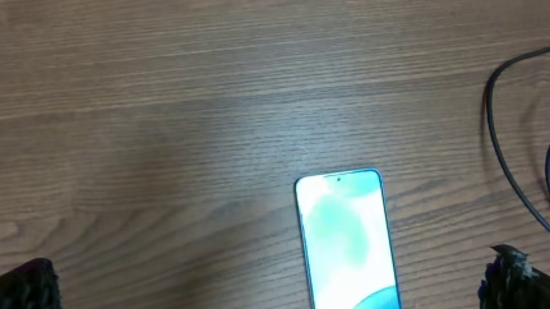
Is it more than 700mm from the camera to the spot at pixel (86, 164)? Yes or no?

No

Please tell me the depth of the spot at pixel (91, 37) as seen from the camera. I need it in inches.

14.1in

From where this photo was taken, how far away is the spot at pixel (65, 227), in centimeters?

34.5cm

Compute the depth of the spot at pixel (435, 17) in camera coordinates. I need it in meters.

0.391m

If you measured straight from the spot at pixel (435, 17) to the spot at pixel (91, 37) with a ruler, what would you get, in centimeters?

31.8cm

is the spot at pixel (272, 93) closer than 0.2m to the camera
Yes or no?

No

